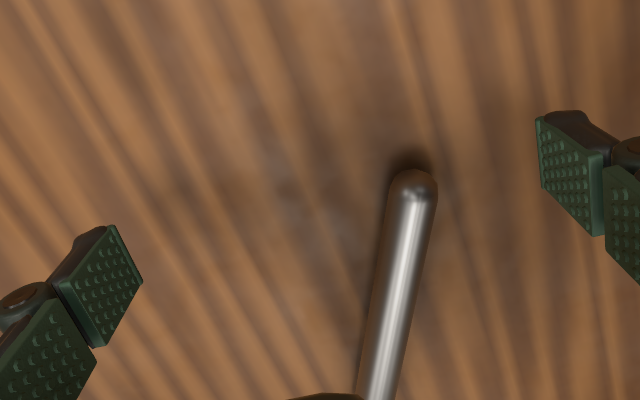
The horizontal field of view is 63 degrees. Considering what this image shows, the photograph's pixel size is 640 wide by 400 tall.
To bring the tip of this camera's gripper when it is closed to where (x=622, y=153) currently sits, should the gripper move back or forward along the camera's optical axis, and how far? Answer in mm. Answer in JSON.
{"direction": "back", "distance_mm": 48}

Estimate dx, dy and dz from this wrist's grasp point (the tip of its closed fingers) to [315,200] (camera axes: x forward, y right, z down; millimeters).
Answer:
(83, -4, -1)

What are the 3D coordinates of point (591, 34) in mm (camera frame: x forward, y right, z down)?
(224, 116, -71)

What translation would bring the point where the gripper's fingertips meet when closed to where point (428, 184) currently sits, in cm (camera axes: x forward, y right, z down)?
(6.1, 4.7, -0.9)

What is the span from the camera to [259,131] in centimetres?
23.8

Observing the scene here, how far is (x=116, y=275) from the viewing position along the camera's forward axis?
0.168 meters

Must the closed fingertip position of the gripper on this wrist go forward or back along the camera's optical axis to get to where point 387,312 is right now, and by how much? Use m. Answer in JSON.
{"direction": "forward", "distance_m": 0.088}

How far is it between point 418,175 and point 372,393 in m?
0.128

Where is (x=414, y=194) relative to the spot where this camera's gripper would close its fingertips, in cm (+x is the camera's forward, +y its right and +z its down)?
(5.9, 4.0, -0.4)

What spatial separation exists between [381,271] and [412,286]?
17 mm

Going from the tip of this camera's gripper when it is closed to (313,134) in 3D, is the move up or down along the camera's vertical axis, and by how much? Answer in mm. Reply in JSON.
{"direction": "up", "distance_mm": 32}

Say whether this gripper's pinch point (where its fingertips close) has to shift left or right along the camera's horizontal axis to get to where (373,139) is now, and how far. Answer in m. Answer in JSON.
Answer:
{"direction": "right", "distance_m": 0.023}

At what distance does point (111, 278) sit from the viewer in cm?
16.6

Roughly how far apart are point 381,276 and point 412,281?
1.5 cm

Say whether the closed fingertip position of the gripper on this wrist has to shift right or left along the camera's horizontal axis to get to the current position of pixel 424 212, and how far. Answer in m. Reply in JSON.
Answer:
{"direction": "right", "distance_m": 0.046}

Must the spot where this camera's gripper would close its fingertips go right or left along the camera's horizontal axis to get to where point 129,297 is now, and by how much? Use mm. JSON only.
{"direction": "left", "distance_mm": 65}

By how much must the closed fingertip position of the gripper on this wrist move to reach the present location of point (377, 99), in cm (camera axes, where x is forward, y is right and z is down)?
(6.1, 2.4, -4.7)

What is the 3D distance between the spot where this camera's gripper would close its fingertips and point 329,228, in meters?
0.091

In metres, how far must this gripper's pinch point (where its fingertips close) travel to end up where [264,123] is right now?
0.079

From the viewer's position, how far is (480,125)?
0.790 feet
